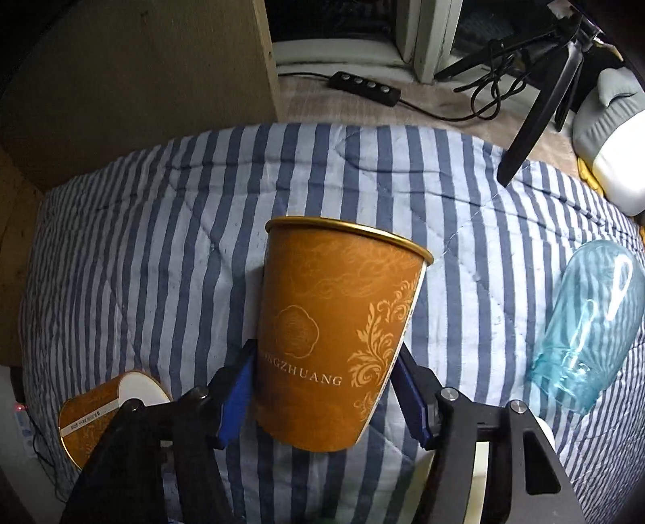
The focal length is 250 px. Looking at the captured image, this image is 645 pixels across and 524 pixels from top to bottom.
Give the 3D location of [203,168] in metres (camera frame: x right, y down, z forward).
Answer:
(-0.094, -0.087, 0.165)

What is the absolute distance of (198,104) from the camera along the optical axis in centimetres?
14.8

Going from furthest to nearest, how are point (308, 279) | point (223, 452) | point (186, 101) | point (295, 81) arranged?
point (295, 81)
point (186, 101)
point (223, 452)
point (308, 279)

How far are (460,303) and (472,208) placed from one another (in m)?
0.066

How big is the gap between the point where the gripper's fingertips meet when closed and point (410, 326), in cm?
4.9

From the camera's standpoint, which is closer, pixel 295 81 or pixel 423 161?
pixel 423 161

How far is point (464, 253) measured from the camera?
0.137 metres

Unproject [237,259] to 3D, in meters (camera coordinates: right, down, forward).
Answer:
(-0.054, -0.012, 0.150)

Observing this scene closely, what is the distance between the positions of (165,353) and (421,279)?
16.4cm

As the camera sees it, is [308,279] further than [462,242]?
No

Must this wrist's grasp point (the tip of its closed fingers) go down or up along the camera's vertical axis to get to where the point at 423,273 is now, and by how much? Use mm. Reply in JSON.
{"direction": "up", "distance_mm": 39}

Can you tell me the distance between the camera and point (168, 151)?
174mm

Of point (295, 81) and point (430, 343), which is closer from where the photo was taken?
point (430, 343)

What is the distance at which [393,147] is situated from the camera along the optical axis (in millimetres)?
151

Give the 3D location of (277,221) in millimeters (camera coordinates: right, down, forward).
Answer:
(-16, -19, 82)

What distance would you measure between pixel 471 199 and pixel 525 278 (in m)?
0.068

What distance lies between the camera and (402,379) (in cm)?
9.2

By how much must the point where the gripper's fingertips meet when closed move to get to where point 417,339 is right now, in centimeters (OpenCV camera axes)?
(5.2, -0.2, 0.1)

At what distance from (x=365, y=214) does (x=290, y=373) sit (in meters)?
0.105

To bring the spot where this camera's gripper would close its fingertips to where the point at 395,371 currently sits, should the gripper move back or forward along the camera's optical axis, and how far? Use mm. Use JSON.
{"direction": "back", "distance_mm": 28}

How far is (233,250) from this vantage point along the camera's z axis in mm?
152

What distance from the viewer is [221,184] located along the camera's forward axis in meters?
0.162

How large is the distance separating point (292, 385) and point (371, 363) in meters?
0.028

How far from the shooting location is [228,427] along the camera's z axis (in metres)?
0.067

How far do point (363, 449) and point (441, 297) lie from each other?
0.329 feet

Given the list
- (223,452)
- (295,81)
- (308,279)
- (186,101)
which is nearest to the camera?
(308,279)

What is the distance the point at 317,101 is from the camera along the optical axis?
0.190 meters
